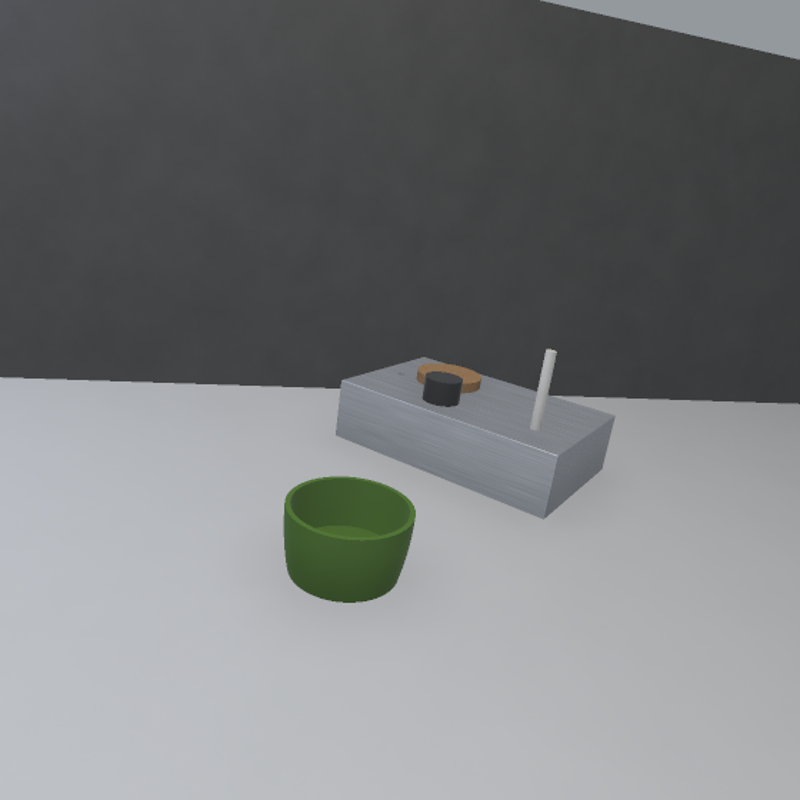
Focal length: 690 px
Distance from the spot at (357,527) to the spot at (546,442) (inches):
5 inches
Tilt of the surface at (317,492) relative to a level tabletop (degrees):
88 degrees
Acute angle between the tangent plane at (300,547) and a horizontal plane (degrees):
86 degrees
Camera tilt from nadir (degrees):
71 degrees
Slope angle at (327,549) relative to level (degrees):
88 degrees
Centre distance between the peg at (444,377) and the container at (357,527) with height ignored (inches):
6 inches
